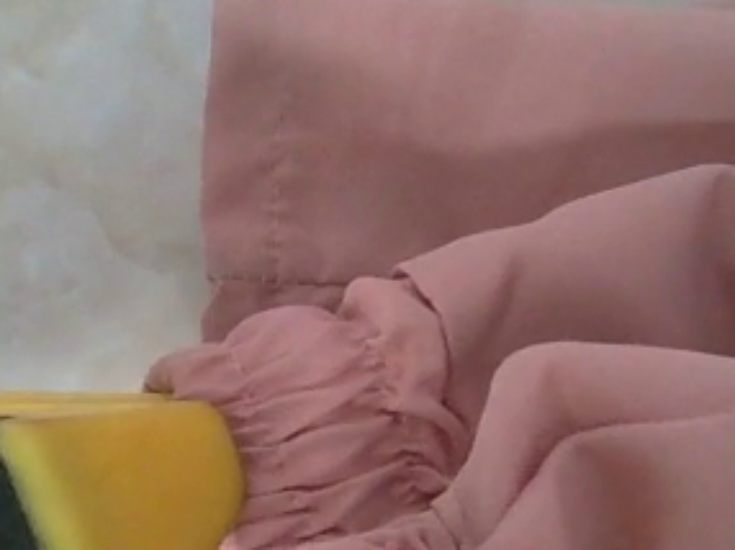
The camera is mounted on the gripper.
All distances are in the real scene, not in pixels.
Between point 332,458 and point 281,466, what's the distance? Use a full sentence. The distance from point 332,458 to point 281,466 is 0.7cm.
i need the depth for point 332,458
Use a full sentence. The photo places point 332,458 at a depth of 13.8cm.
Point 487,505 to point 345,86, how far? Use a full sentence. The segment joining point 487,505 and point 345,86 has a length of 11.5cm.
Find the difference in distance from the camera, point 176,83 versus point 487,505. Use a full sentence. Subtracting the depth of point 487,505 from that of point 176,83 gives 13.3cm.
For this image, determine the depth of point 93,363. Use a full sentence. Along the camera's viewing axis, point 93,363 is 23.4cm out.
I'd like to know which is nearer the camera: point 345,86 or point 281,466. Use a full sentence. Between point 345,86 and point 281,466, the one more in the foreground is point 281,466.
